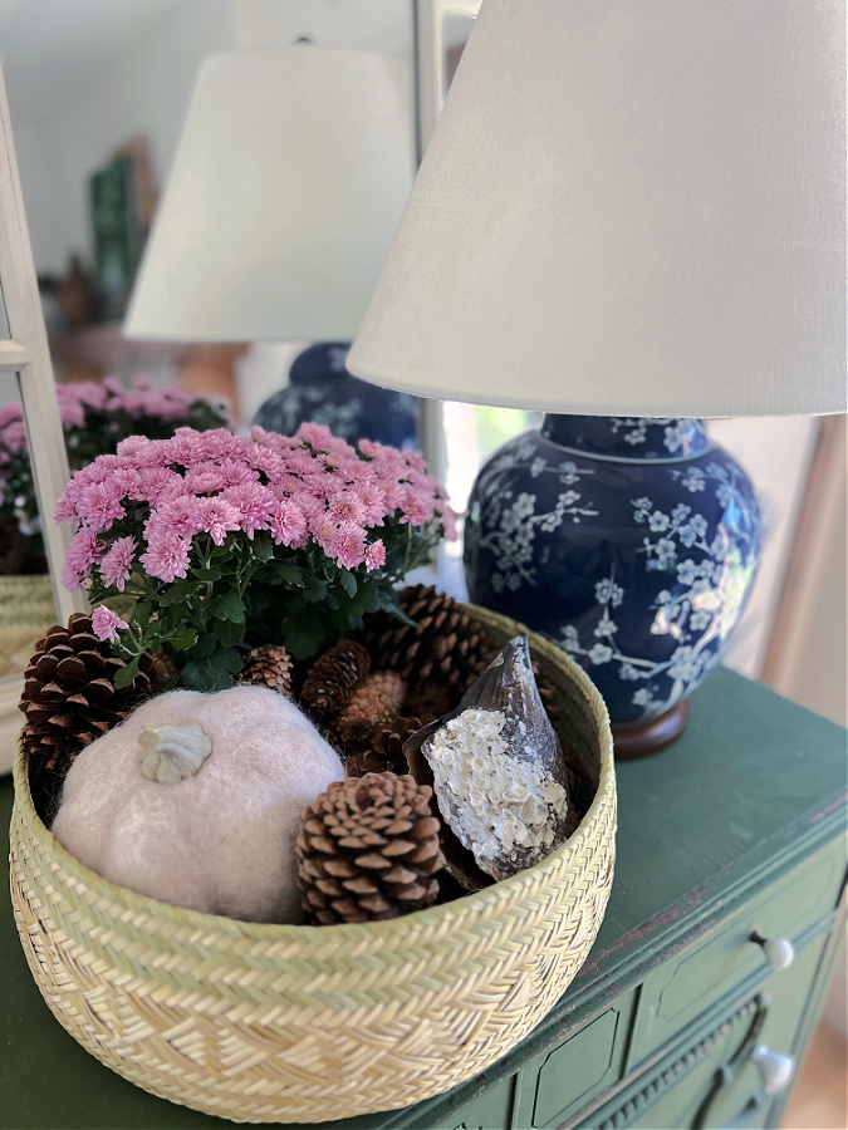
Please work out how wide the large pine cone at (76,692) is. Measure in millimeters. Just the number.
92
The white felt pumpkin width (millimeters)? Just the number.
166
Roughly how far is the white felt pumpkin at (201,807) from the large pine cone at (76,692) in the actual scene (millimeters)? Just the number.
159
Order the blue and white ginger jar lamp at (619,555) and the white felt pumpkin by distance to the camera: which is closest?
white felt pumpkin
